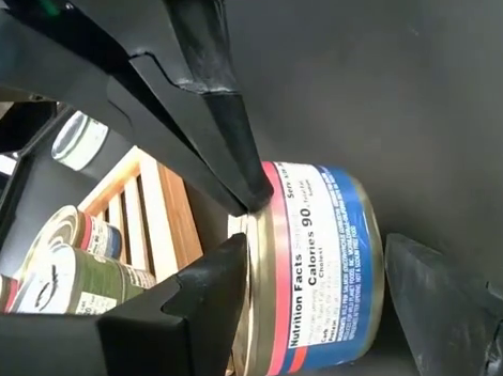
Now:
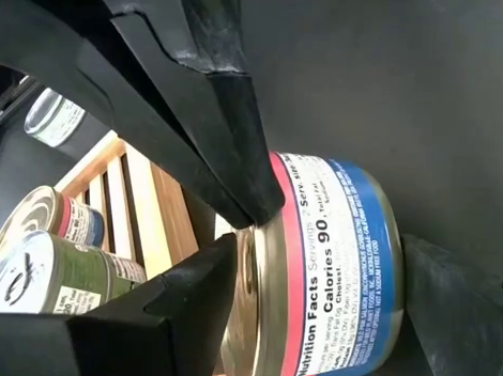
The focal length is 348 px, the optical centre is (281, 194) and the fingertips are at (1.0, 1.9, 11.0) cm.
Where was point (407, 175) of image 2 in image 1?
[391, 181]
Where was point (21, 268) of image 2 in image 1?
[49, 278]
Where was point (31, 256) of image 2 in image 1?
[57, 268]
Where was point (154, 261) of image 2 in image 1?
[163, 270]
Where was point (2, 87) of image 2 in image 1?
[42, 119]
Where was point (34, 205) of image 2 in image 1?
[60, 223]
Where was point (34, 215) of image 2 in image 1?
[60, 232]
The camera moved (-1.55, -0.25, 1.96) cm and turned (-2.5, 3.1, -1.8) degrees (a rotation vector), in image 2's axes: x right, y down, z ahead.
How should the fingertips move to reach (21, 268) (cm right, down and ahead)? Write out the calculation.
In image 1: (49, 278)
Lens distortion: small
With the camera's turn undone = (49, 278) rotated by (2.5, -3.1, 1.8) degrees = (21, 257)
Shift in y = 257 - 268 = -11 px
Pixels from centre = 257 - 194 = 63 px
Depth = (focal length * move down - pixels from centre * move ahead) / shift = (348 * (-0.25) - 63 * 1.96) / (-11) = (-87 - 123.48) / (-11) = -210.48 / (-11) = 19.1 cm
Right of the camera ≈ -14.5 cm
Down from the camera ≈ 4.1 cm
From the fingertips = (right, down, depth) - fingertips = (-14.5, 4.1, 19.1) - (1.0, 1.9, 11.0) = (-15.5, 2.2, 8.1) cm
Between the fingers? no
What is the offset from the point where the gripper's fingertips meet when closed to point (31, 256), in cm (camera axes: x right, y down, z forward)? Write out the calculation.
In image 1: (57, 268)
Lens distortion: small
With the camera's turn undone = (57, 268) rotated by (2.5, -3.1, 1.8) degrees = (29, 247)
Shift in y = 247 - 256 = -9 px, too small to triangulate
Depth ≈ 19.5 cm
Right of the camera ≈ -14.2 cm
Down from the camera ≈ 3.6 cm
From the fingertips = (right, down, depth) - fingertips = (-14.2, 3.6, 19.5) - (1.0, 1.9, 11.0) = (-15.2, 1.7, 8.5) cm
Between the fingers? no
